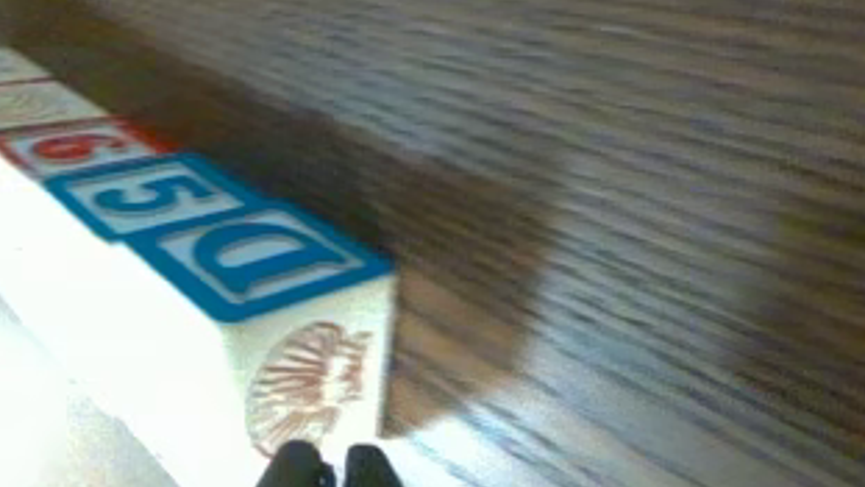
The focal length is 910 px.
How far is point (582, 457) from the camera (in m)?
0.108
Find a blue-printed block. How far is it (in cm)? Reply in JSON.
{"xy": [146, 196], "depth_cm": 14.9}
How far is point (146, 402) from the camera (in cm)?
13.5
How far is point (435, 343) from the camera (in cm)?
12.6
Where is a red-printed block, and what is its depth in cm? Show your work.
Pixel: (51, 148)
Edges: (6, 156), (155, 139)
Size in the image = √((155 - 6)² + (156 - 139)²) = 150 px
True size ≈ 2.8 cm
Distance from the camera = focal length × true size / size in the image = 910 × 2.8 / 150 = 17.0 cm
